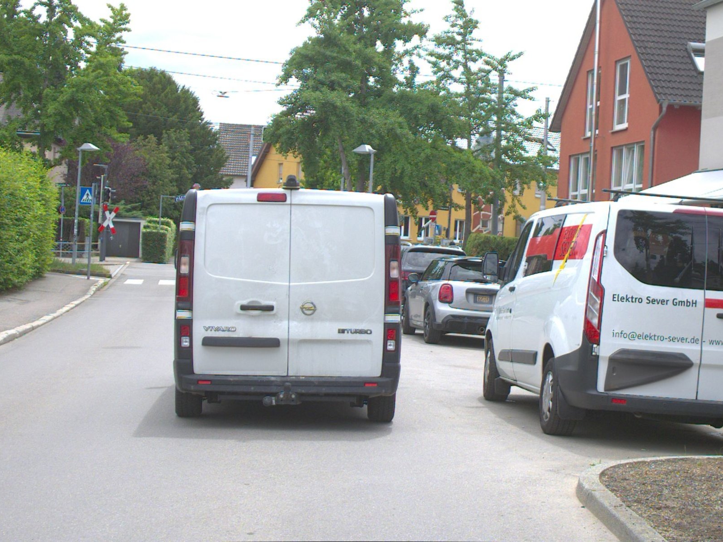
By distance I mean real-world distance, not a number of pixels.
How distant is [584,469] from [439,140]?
43.1 m

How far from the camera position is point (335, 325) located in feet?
39.4

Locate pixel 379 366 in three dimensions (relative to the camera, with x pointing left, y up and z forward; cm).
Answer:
(-14, -74, 1201)

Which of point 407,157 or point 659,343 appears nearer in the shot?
point 659,343

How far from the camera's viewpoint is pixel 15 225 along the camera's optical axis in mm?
34090

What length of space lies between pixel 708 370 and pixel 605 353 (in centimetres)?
79

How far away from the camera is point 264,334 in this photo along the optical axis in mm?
11948

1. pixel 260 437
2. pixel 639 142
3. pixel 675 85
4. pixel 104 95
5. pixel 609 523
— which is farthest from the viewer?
pixel 104 95

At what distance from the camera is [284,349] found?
11881 mm

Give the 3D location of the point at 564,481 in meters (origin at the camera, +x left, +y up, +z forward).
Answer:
(-1.32, -1.36, 10.09)

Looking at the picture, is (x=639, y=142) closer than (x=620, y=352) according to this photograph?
No

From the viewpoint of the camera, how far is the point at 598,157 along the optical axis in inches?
1970

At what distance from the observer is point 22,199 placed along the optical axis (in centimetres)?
3424

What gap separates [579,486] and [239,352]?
10.5ft

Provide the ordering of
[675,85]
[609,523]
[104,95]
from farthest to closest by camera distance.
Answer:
[104,95], [675,85], [609,523]

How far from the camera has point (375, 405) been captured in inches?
495

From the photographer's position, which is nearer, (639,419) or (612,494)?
(612,494)

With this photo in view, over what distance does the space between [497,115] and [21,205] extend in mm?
31712

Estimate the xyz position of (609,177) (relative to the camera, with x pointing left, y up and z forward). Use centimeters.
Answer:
(-765, 287, 4784)

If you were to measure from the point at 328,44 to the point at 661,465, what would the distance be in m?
36.1

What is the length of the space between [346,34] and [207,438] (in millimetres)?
34704

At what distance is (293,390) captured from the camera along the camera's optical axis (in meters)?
11.9

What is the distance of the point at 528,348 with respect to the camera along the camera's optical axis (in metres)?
14.5
